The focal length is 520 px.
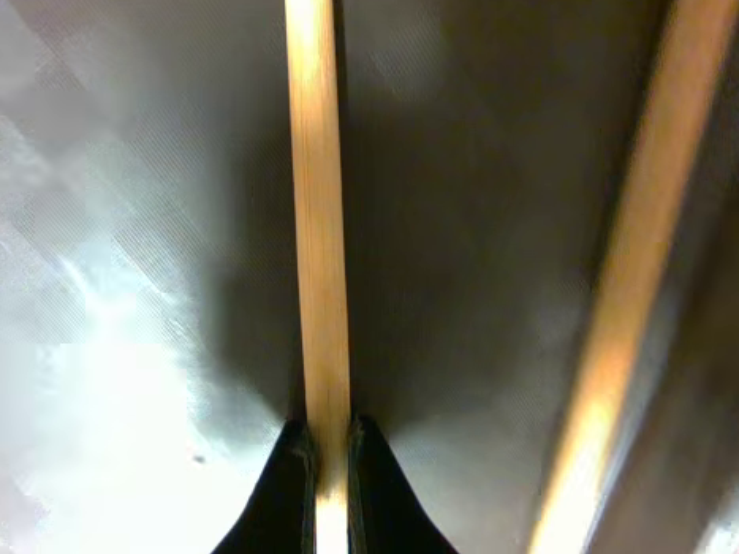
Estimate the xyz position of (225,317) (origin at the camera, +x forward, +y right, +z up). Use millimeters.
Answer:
(90, -26, -7)

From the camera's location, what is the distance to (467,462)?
0.335ft

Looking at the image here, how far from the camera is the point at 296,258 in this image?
0.088 meters

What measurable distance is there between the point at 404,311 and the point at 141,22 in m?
0.063

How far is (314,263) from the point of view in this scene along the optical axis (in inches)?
3.37

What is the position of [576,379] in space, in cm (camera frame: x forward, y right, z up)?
(9.8, 3.8, -1.9)

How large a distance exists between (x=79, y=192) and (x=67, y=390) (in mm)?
38

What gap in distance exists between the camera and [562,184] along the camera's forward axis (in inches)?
3.43

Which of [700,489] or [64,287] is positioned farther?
[700,489]

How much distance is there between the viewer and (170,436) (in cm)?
9.7

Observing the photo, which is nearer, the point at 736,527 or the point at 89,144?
the point at 89,144

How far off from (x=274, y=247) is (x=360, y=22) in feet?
0.125

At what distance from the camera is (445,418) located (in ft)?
0.325

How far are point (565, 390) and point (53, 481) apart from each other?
0.334 feet

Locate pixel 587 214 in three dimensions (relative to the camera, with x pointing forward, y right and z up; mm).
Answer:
(89, 37, 11)

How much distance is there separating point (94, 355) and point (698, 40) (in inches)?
4.42

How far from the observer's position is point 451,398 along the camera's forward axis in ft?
0.321

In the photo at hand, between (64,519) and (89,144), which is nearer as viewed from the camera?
(89,144)

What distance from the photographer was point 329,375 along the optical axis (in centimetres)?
9.0

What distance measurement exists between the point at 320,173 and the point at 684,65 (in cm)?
5.8

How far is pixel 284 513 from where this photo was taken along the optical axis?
6.1 centimetres
